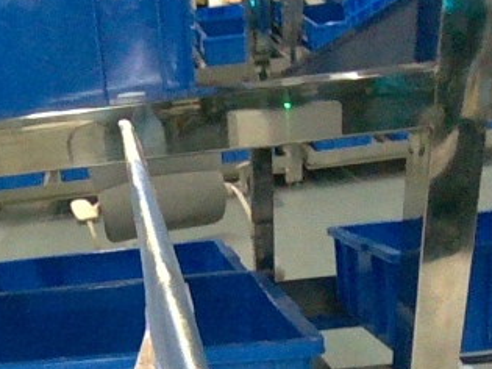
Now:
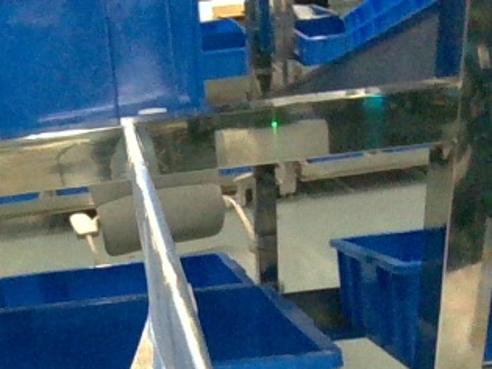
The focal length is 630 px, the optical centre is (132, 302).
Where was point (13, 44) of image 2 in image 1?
[2, 27]
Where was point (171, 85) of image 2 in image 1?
[159, 69]
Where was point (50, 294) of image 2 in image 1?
[47, 279]
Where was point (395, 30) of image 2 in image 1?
[383, 14]
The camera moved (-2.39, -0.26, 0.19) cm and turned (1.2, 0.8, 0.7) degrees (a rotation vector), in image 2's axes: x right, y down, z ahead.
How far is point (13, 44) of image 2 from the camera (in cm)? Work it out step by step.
In image 1: (2, 27)
Lens distortion: small
Without the rotation = (2, 27) rotated by (-1.2, -0.8, -0.7) degrees = (-9, 43)
Parallax in x = -9 - 13 = -22 px
Pixels from centre = -9 - 132 = -141 px
Depth = (focal length * move right - pixels from centre * move ahead) / parallax = (630 * (-2.39) - (-141) * 0.19) / (-22) = (-1505.7 - (-26.79)) / (-22) = -1478.91 / (-22) = 67.2 cm
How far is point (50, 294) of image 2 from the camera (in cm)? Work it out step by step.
In image 1: (47, 279)
Lens distortion: small
Without the rotation = (47, 279) rotated by (-1.2, -0.8, -0.7) degrees = (38, 293)
Parallax in x = 38 - 50 = -12 px
Pixels from centre = 38 - 132 = -94 px
Depth = (focal length * move right - pixels from centre * move ahead) / parallax = (630 * (-2.39) - (-94) * 0.19) / (-12) = (-1505.7 - (-17.86)) / (-12) = -1487.84 / (-12) = 124.0 cm
